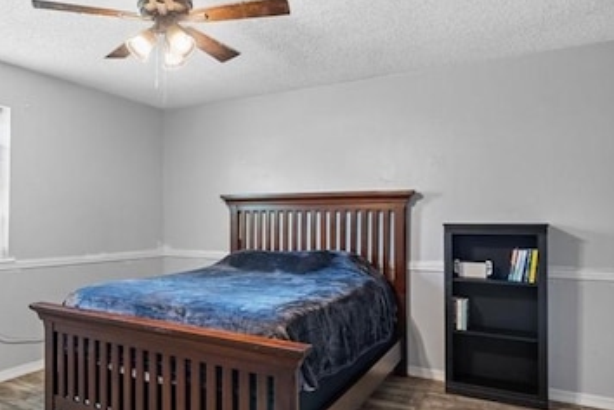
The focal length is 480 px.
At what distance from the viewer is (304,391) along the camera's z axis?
2271mm

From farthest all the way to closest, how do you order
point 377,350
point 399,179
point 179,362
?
point 399,179 → point 377,350 → point 179,362

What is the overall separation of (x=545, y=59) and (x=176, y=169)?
348 cm

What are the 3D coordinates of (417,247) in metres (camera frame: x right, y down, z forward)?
(0.87, 0.36, 4.20)

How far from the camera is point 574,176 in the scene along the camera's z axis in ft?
12.5

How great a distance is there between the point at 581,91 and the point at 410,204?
1.38 m

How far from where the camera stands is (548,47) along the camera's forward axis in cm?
387

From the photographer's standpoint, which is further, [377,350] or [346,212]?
[346,212]

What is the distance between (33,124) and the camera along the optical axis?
374 cm

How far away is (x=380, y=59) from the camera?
12.9ft

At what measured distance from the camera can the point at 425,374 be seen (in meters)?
4.11

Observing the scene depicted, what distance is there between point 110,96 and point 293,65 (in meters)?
1.93

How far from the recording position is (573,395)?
12.2 ft

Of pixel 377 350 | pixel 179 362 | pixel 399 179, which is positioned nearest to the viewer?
pixel 179 362

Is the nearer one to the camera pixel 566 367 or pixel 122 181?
pixel 566 367

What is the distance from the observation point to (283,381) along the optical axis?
6.73 feet

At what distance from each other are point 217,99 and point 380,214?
208 cm

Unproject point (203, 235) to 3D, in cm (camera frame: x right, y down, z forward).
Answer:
(-113, 33, 504)

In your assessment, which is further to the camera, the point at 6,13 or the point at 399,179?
the point at 399,179

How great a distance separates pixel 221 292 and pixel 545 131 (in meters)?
2.68

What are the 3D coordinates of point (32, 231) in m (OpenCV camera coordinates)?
(-2.32, 0.22, 3.69)

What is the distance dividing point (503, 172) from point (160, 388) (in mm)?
3003

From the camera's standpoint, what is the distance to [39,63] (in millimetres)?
3543
